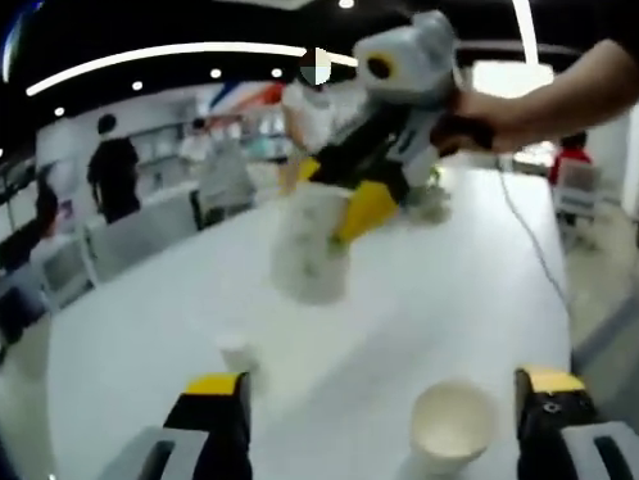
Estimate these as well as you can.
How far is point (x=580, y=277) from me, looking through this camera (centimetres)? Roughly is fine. 146 centimetres
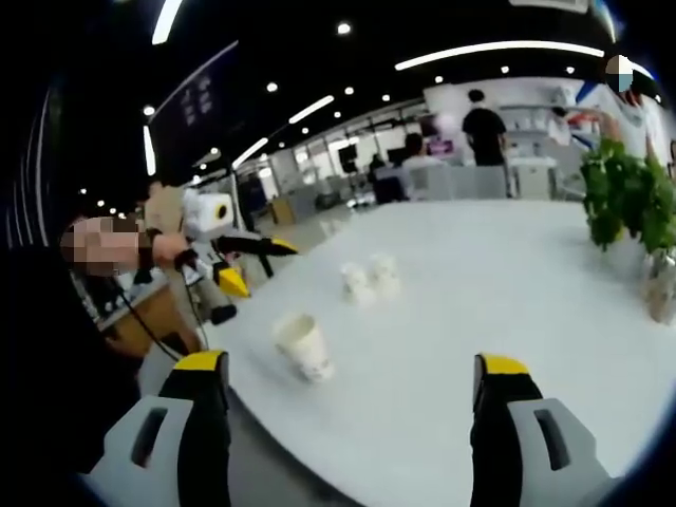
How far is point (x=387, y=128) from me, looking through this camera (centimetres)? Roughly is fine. 492 centimetres
